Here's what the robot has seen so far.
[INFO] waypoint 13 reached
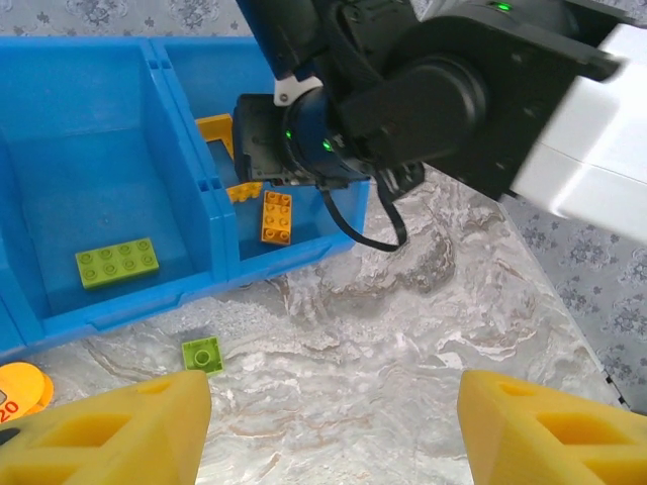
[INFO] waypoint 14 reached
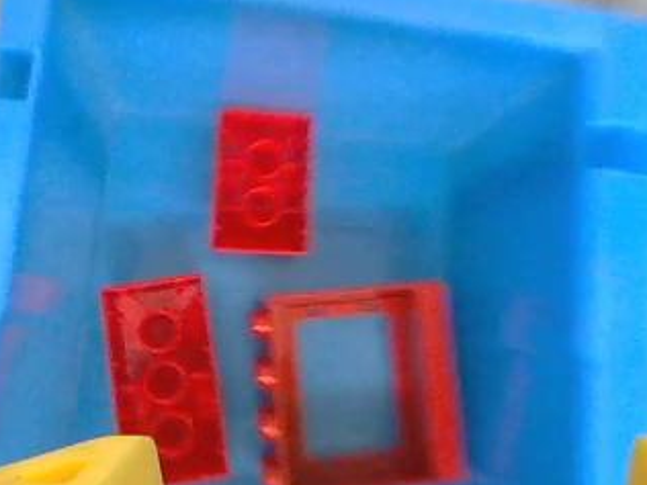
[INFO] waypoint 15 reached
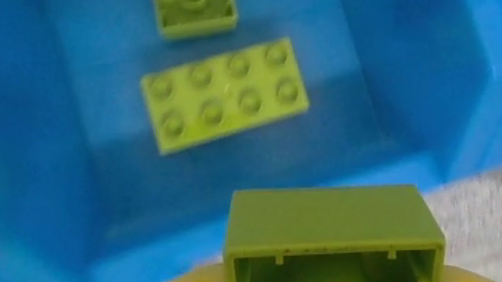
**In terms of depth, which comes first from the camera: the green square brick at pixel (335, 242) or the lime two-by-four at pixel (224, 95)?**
the green square brick

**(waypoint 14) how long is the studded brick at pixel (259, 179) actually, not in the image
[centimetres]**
about 4.7 cm

